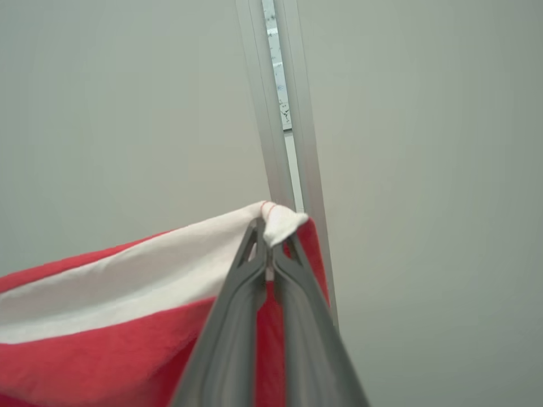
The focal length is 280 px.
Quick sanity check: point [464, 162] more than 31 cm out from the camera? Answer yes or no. yes
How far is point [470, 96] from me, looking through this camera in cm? 40.5 cm
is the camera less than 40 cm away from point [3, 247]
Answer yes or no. no
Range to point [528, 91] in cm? 39.1 cm
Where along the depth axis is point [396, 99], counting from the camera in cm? 42.0 cm
